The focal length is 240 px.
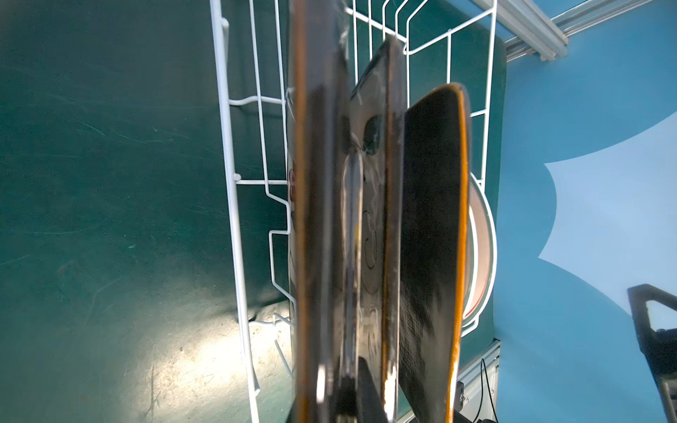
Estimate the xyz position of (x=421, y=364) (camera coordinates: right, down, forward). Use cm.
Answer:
(5.6, 7.7, 15.1)

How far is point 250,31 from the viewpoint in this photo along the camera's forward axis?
235mm

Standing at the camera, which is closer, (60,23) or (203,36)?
(60,23)

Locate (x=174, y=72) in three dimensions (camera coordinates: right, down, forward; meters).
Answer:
(-0.140, -0.133, 0.208)

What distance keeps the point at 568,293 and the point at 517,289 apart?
0.325 feet

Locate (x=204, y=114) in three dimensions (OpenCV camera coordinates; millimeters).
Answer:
(-123, -106, 225)

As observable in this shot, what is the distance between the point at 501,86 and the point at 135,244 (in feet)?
2.414

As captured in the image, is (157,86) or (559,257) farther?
(559,257)

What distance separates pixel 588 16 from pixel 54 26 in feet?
2.585

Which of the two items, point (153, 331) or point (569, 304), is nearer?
point (153, 331)

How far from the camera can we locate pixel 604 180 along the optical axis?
0.490m

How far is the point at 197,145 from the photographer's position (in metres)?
0.225

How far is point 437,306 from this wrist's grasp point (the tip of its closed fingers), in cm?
6.9

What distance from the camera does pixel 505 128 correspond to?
0.609m

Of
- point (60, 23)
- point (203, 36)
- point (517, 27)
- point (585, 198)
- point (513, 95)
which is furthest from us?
point (513, 95)

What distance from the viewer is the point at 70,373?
194 mm

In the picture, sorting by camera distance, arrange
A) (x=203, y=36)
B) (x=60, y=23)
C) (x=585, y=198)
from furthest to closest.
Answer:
(x=585, y=198), (x=203, y=36), (x=60, y=23)

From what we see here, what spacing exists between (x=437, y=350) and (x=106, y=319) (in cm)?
26.2

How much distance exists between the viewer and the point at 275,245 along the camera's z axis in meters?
0.279

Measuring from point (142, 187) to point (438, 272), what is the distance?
0.242 meters

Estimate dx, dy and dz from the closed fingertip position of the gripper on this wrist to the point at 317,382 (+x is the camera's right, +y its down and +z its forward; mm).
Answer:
(-3, -16, -34)

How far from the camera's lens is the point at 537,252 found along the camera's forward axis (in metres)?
0.590

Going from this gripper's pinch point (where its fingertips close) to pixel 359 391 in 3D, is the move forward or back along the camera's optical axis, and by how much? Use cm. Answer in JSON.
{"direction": "back", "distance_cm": 2.6}

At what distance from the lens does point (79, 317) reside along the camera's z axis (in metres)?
0.192

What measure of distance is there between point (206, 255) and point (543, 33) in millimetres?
662

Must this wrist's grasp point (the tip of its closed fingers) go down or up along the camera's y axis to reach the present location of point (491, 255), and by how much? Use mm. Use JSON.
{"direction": "up", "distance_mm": 34}

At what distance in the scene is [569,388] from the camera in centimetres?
57.3
